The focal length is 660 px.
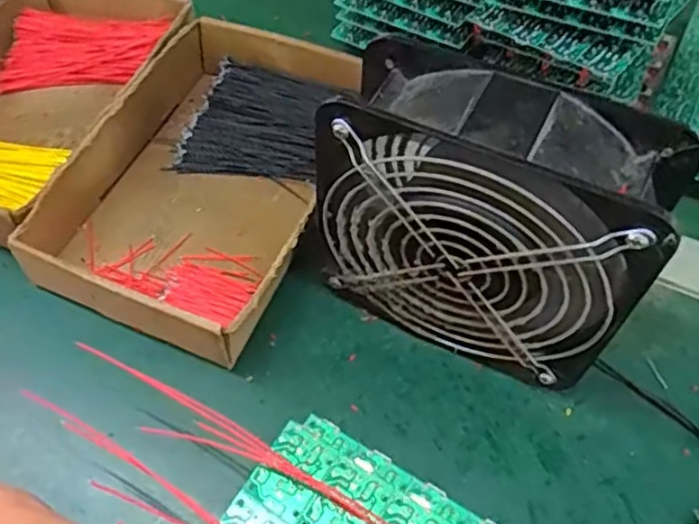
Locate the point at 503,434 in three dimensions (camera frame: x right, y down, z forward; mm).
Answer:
(79, 90, 354)

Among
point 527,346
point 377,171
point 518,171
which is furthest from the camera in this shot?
point 527,346

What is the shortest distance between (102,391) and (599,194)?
27.3 centimetres

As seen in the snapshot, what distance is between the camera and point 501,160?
262 millimetres

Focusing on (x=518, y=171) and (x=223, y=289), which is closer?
(x=518, y=171)

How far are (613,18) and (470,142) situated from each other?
205 mm

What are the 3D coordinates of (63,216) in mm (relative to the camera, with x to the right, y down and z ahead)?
(-182, -29, 401)

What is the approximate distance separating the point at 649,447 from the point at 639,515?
1.41 inches

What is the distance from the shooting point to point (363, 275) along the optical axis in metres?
0.358

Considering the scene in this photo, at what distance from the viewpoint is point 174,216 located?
1.388 feet

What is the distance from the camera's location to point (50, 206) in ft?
1.274

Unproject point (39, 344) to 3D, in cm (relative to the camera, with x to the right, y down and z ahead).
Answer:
(-18.6, 5.0, 37.8)

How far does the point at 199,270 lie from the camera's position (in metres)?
0.398

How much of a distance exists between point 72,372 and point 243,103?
0.727ft

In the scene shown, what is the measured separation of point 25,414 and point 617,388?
329 mm

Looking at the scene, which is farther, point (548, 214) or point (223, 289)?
point (223, 289)

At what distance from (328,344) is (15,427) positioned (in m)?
0.185

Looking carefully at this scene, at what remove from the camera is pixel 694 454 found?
353 millimetres

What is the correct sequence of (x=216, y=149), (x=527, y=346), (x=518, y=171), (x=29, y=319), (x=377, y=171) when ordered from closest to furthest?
(x=518, y=171), (x=377, y=171), (x=527, y=346), (x=29, y=319), (x=216, y=149)

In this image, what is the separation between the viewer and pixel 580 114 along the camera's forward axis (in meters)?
0.280

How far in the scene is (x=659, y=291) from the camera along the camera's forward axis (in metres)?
0.410

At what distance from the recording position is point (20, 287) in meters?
0.398

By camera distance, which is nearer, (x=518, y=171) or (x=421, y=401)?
(x=518, y=171)
